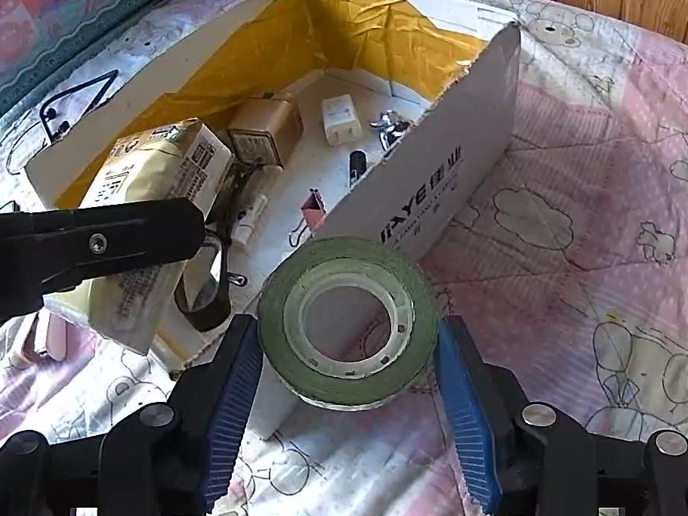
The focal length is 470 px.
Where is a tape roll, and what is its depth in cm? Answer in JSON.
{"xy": [336, 261], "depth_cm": 13.2}
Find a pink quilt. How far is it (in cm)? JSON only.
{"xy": [684, 248], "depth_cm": 28.3}
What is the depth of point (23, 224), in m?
0.077
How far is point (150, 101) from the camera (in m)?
0.347
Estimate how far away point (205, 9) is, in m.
0.673
